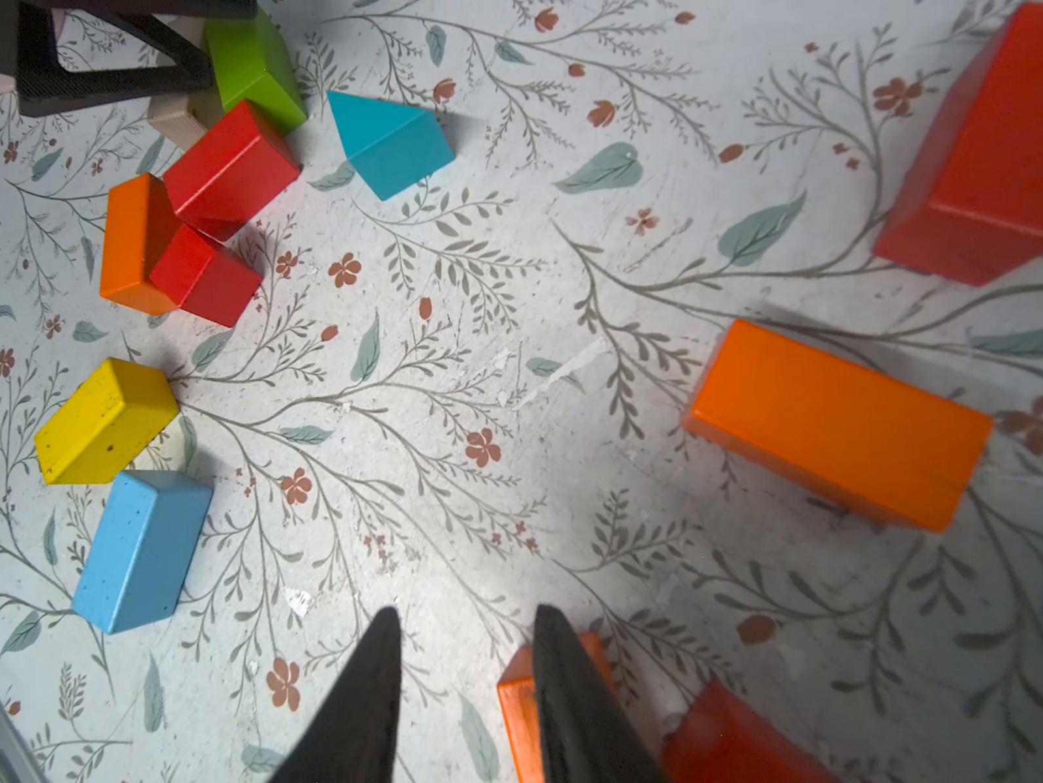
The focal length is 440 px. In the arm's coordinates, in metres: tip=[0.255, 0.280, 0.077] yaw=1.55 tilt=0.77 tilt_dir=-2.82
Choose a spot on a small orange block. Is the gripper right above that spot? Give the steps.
Small orange block: at (512, 713)
Where the gripper would land: (532, 584)
Error right in the image ≈ -0.001 m
Error up in the image ≈ -0.028 m
Image right, in the arm's axes = (cos(yaw), sin(yaw)) = (cos(1.55), sin(1.55)) = (0.021, 1.000)
Image up, in the arm's axes = (-sin(yaw), cos(yaw)) = (-1.000, 0.021)
Move = error right × image right + error up × image up = -0.001 × (0.021, 1.000) + (-0.028) × (-1.000, 0.021) = (0.028, -0.002) m
Target = tip + move = (0.255, 0.280) + (0.028, -0.002) = (0.283, 0.278) m
Length of the move = √(0.028² + (-0.002)²) = 0.028 m
Lined up (within 0.02 m)? 0.028 ≥ 0.02, so no
